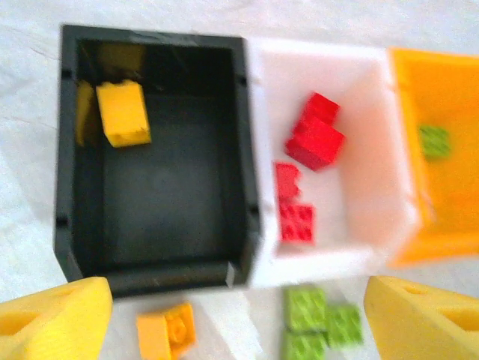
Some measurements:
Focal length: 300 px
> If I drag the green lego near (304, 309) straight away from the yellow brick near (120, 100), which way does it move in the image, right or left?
right
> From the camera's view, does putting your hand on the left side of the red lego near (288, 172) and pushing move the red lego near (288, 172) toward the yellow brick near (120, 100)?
no
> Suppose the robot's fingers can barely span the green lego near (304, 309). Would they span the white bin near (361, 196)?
no
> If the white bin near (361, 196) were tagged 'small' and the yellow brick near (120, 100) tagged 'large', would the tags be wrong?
yes
